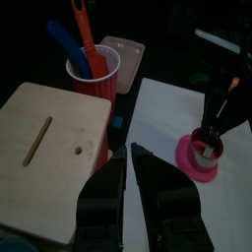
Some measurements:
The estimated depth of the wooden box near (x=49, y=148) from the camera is 0.18 m.
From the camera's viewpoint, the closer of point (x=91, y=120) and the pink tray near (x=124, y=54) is point (x=91, y=120).
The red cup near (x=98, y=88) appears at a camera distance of 0.25 m.
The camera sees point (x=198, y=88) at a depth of 0.40 m.
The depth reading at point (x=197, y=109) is 0.36 m.
